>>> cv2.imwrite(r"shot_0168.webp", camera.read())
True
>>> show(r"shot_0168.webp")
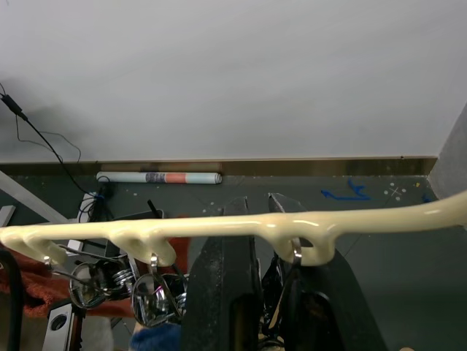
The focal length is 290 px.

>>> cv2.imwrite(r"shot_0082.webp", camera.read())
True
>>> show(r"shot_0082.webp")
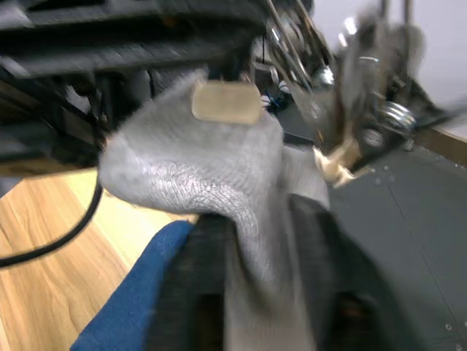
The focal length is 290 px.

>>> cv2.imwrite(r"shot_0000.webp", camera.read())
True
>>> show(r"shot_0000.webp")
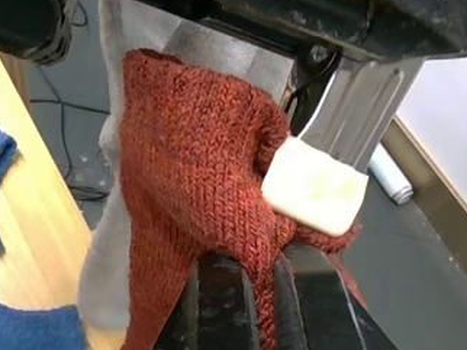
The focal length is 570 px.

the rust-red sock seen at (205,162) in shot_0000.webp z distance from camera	0.091 m
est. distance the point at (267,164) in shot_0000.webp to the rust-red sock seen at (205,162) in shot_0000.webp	0.013 m
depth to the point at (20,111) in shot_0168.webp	0.855 m
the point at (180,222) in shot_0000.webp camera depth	0.094 m
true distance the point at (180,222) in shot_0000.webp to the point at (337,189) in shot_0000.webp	0.028 m
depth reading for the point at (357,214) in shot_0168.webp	0.064 m
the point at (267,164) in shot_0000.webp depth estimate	0.098 m
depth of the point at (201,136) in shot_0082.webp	0.090 m
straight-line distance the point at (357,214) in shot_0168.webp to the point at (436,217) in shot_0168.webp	0.018 m
